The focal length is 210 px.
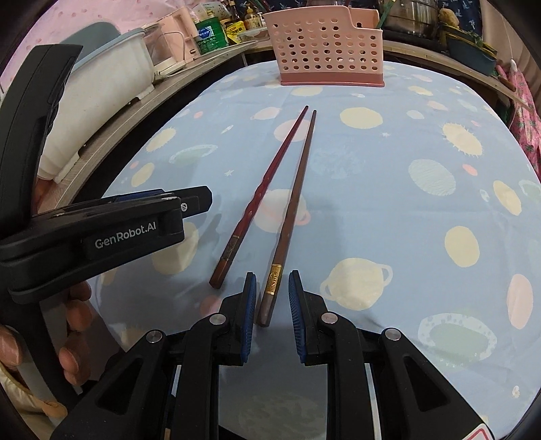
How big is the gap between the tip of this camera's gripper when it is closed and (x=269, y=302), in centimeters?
1.2

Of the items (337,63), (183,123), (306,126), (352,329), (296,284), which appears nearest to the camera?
(352,329)

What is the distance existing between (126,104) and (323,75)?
0.435 metres

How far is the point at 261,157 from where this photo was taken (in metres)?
0.204

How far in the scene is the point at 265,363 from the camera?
0.105 metres

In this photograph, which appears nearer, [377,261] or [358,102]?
[377,261]

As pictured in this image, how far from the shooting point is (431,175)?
0.472ft

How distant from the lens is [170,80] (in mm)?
391

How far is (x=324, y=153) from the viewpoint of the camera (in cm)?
18.6

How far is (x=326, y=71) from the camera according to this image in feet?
0.880

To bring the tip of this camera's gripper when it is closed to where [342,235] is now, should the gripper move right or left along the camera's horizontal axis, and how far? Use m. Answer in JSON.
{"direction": "right", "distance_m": 0.047}

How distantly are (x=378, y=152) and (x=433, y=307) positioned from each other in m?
0.144

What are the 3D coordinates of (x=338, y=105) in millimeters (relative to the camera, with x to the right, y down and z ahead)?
(88, -162, 234)

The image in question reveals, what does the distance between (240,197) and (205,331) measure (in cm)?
12.9

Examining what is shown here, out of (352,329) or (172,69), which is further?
(172,69)

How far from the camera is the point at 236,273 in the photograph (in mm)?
141

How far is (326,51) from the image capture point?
0.241 meters

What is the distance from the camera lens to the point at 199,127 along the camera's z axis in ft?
0.943

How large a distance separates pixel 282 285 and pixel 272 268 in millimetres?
12

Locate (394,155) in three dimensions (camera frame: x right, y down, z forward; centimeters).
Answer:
(11.6, -6.8, 16.6)

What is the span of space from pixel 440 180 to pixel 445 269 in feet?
0.279

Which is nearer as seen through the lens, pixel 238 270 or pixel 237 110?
pixel 238 270

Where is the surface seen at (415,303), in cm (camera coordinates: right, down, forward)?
(8.7, 4.6, 10.0)

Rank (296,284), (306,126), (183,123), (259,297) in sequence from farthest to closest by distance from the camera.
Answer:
1. (183,123)
2. (306,126)
3. (259,297)
4. (296,284)

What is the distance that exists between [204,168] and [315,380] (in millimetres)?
220

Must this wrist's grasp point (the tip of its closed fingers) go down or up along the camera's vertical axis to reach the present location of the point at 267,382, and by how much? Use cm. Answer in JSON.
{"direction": "down", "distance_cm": 5.3}

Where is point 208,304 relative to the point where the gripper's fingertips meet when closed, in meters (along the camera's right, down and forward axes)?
(-0.045, 0.016, 0.004)
